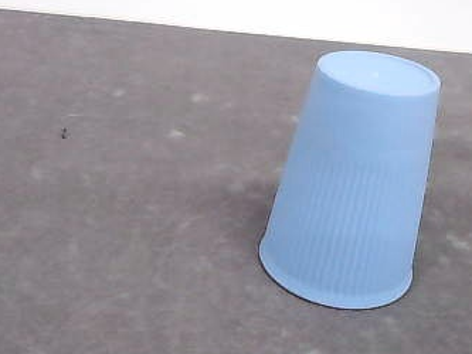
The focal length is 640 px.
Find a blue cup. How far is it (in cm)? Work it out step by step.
Pixel: (338, 244)
Edges: (329, 304), (367, 51)
Apparent size = √((367 - 329)² + (304 - 51)²) = 256 px
True size ≈ 12.7 cm
Distance = focal length · true size / apparent size = 640 · 12.7 / 256 = 31.8 cm
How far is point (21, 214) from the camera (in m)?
0.361
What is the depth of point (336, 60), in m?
0.305
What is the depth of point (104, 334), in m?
0.290
